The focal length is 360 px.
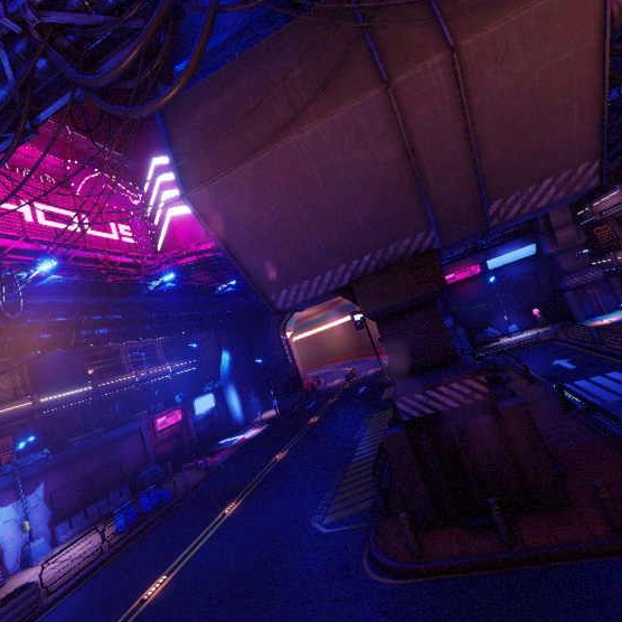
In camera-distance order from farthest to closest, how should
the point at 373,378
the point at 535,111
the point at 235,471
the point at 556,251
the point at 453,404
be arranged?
1. the point at 373,378
2. the point at 556,251
3. the point at 235,471
4. the point at 453,404
5. the point at 535,111

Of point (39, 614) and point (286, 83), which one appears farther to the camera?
point (39, 614)

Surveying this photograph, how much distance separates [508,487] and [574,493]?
1631mm

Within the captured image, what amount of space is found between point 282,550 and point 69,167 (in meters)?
40.1

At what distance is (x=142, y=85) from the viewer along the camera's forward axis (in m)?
54.1

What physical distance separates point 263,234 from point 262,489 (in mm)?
14056

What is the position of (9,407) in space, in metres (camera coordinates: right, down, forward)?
(-21.22, 6.76, 24.79)

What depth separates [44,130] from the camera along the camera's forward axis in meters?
35.2

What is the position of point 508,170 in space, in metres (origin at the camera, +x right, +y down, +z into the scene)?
(5.09, -3.65, 9.26)

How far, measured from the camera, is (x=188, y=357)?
45113mm

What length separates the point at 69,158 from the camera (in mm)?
37654

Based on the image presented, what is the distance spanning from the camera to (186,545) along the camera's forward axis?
15229 mm

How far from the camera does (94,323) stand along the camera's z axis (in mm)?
20867

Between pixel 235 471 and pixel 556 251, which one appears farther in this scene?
pixel 556 251

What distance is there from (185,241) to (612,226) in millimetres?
44378

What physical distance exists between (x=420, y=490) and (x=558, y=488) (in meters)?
3.43

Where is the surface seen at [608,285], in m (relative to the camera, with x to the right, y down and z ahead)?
(25.29, -2.23, 31.42)

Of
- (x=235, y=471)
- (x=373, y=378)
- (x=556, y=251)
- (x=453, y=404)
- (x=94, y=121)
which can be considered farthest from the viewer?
(x=94, y=121)

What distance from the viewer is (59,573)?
1627 centimetres

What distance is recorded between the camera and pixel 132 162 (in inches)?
1825

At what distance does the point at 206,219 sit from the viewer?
9.96 metres

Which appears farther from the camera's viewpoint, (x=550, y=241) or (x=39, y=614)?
(x=550, y=241)

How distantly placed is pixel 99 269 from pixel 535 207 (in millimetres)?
35637
